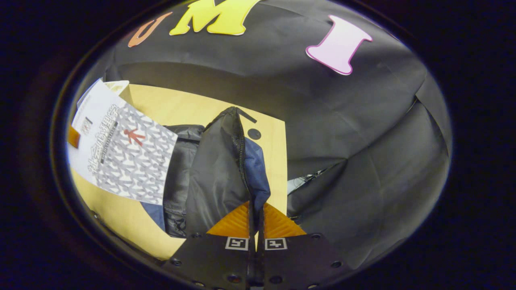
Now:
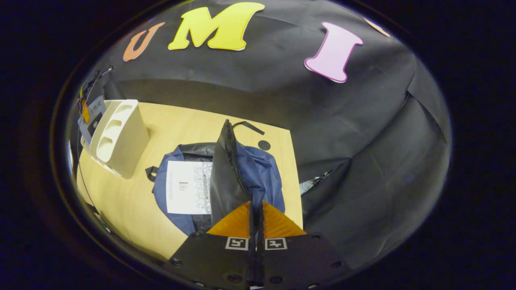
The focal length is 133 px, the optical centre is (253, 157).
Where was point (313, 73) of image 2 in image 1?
[314, 61]
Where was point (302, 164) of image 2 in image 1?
[293, 160]
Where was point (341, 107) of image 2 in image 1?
[342, 102]
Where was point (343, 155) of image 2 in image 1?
[339, 154]
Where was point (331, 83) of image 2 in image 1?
[334, 75]
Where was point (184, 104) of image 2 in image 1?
[178, 87]
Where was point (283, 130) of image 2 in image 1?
[277, 120]
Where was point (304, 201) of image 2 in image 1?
[293, 199]
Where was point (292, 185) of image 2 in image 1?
[279, 180]
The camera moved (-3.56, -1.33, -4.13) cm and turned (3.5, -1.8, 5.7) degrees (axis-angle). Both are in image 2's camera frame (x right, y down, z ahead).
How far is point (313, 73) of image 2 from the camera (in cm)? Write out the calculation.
Same point in image 1: (314, 61)
Lens distortion: too large to triangulate
Depth by eye ≈ 33.6 cm
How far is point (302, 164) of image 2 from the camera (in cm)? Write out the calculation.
Same point in image 1: (293, 160)
Lens distortion: small
Without the rotation = (293, 160) rotated by (-3.5, 1.8, -5.7) degrees = (298, 164)
Disparity in x = 298 − 302 = -4 px, too small to triangulate
Depth by eye ≈ 82.9 cm
